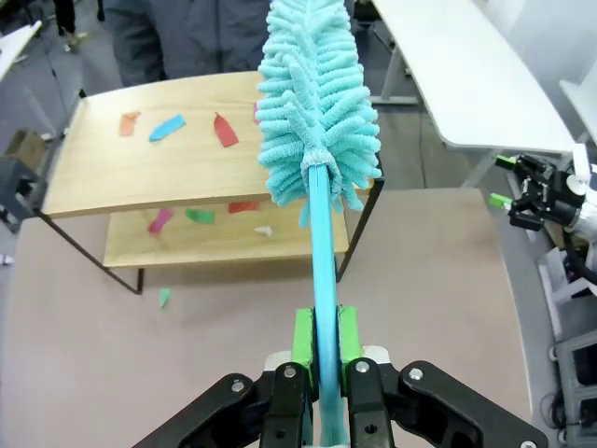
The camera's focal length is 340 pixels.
* **the teal duster at pixel (315,111) z distance from camera:** 15.6 centimetres
* **straight-line distance the spot at (191,193) to the teal duster at pixel (315,111):** 22.1 centimetres
* **camera range to the spot at (391,64):** 189.2 centimetres
